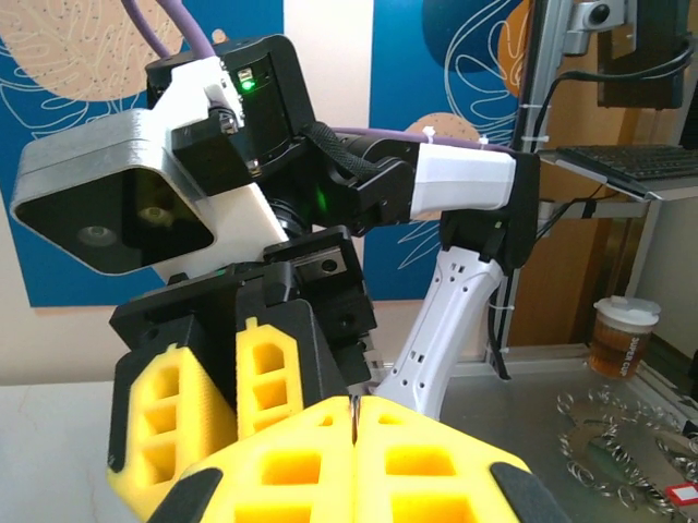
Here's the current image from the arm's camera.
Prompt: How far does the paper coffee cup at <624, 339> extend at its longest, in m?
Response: 0.143 m

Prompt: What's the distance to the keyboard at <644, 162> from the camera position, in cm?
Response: 60.7 cm

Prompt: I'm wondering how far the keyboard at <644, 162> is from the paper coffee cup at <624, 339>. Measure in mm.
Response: 304 mm

